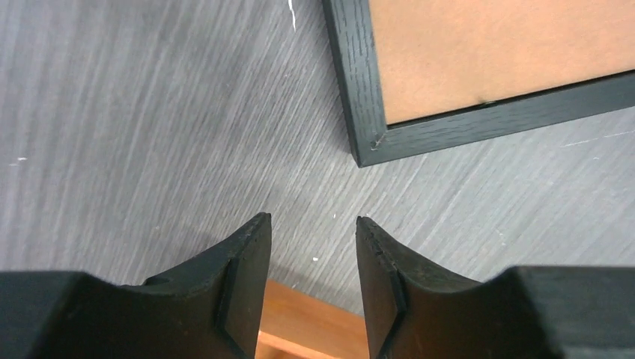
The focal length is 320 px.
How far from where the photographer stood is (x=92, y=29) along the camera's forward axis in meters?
0.161

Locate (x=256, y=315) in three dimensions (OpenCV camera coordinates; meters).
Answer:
(-0.020, 0.045, 0.108)

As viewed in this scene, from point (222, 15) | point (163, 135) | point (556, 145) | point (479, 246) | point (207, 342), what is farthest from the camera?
point (479, 246)

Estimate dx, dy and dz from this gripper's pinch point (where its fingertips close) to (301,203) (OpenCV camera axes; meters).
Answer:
(-0.008, -0.004, 0.060)

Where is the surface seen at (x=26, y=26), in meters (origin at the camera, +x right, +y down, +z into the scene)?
(-0.144, -0.077, 0.159)

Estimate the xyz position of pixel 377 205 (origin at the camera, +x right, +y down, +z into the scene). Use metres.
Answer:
(0.040, 0.016, 0.214)

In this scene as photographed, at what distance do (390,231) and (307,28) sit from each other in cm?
13.9

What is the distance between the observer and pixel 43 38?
6.35 inches

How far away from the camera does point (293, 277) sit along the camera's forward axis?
234 mm

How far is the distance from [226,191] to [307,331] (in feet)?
0.342

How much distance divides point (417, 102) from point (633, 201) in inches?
7.50

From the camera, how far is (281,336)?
0.636ft

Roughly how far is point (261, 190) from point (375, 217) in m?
0.078

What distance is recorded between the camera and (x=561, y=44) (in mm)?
166

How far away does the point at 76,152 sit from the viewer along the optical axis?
18.6 cm

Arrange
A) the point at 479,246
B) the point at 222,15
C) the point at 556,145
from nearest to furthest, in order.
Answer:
1. the point at 222,15
2. the point at 556,145
3. the point at 479,246

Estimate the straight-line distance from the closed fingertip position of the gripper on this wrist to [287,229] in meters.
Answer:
0.071

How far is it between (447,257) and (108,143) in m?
0.235

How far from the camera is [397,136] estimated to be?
0.175 m

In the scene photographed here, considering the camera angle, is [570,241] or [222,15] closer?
[222,15]

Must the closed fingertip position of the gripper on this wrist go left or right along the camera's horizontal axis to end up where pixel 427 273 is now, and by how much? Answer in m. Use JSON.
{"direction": "right", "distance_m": 0.029}

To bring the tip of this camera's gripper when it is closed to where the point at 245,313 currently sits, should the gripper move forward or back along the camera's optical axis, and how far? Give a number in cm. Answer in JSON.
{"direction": "back", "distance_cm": 5.9}

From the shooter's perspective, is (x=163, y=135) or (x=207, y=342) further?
(x=163, y=135)

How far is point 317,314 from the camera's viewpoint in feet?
0.750

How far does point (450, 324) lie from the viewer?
4.9 cm

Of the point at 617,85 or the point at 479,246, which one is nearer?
the point at 617,85

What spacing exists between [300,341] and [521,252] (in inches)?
6.86
